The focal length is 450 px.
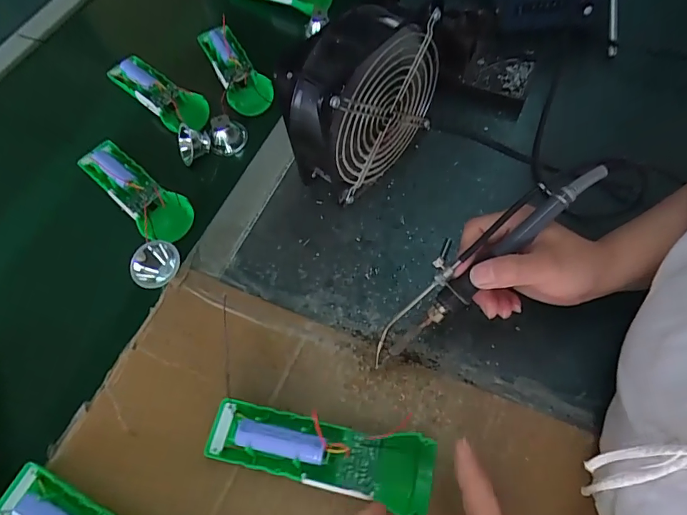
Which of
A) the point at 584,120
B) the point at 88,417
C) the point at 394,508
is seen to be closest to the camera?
the point at 394,508

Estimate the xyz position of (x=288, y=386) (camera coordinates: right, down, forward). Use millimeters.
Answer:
(-43, 102, 359)

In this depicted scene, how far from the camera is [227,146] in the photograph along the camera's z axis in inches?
18.50

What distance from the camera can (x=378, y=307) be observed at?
392mm

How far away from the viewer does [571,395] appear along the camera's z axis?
0.340m

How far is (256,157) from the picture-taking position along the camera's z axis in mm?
491

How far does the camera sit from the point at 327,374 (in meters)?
0.363

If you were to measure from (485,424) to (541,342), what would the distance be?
8.1cm

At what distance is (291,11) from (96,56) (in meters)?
0.550

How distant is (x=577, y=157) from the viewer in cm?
42.7

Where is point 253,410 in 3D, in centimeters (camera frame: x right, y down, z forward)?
(-6.7, 11.5, 34.3)

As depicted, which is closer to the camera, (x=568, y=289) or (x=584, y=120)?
(x=568, y=289)

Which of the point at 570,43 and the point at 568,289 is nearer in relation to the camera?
the point at 568,289

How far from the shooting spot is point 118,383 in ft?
1.207

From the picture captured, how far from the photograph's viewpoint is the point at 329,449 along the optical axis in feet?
1.017

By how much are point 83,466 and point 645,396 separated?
382 millimetres

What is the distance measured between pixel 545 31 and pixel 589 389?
336 mm

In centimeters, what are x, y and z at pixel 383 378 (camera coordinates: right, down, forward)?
(3.2, 9.5, 35.8)

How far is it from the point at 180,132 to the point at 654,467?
45.6 cm

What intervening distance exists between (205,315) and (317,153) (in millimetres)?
169

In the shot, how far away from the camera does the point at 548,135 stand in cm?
42.9

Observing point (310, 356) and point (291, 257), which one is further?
point (291, 257)

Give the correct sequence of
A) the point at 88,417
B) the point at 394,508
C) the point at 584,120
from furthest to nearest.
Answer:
the point at 584,120
the point at 88,417
the point at 394,508
